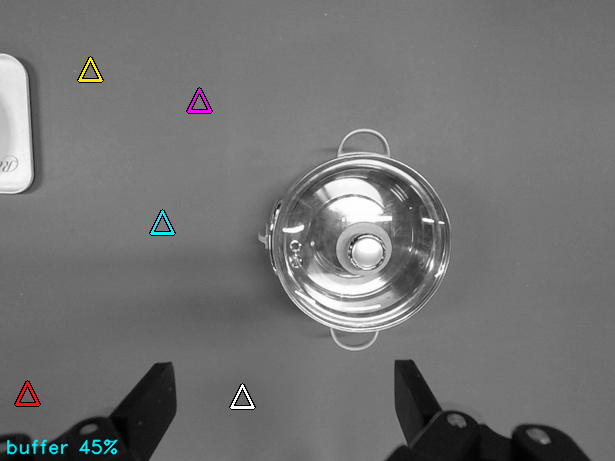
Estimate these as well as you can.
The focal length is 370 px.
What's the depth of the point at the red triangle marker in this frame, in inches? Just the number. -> 26.0
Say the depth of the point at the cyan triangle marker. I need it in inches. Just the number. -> 24.8
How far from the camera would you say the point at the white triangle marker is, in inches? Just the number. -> 26.1
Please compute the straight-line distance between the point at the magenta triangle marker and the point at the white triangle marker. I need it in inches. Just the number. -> 20.4
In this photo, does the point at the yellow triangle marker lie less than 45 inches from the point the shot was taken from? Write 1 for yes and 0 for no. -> 1
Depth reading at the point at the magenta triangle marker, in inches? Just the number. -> 23.9
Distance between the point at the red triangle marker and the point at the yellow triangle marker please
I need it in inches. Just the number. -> 22.7
